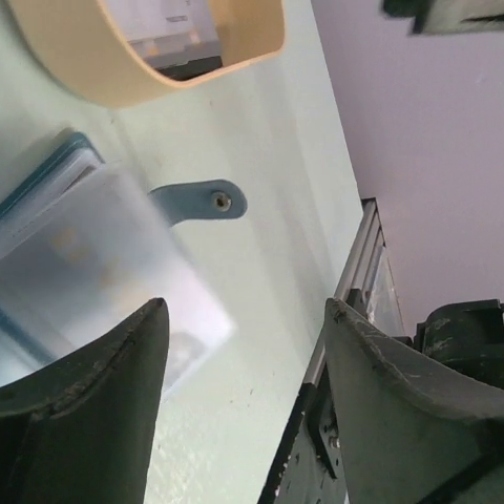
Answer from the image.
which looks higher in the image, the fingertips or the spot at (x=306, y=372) the fingertips
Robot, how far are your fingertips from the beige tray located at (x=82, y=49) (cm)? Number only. 10.5
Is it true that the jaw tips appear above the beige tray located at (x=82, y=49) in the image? no
